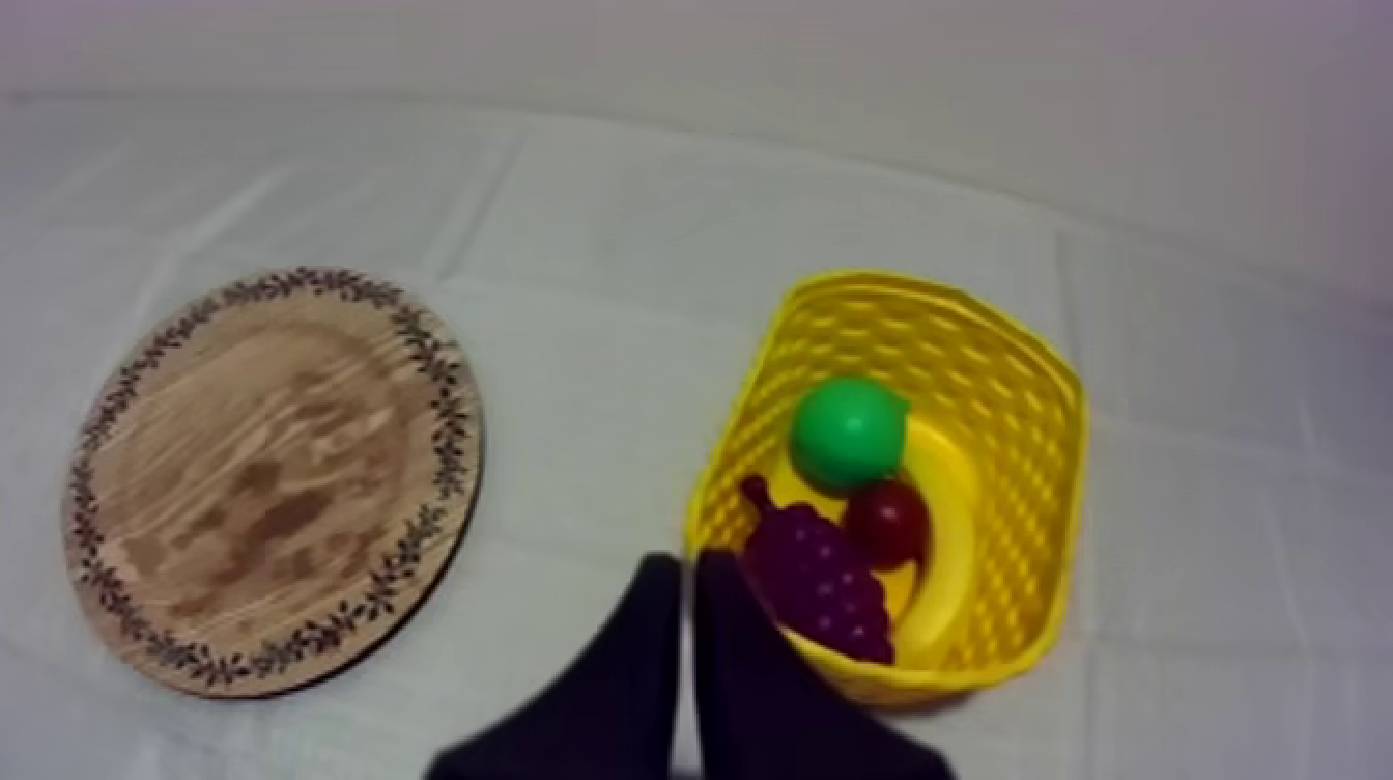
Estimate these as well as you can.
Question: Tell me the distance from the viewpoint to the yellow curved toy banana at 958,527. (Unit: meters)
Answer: Maybe 0.450 meters.

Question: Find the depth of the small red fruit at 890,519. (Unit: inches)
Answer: Roughly 16.4 inches from the viewpoint.

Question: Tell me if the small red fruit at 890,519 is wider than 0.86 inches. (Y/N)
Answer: Y

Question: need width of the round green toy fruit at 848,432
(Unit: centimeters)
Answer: Probably around 6.2 centimeters.

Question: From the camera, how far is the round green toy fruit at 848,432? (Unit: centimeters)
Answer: Roughly 42.5 centimeters.

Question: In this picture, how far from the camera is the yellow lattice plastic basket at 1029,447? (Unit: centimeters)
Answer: I'd estimate 43.8 centimeters.

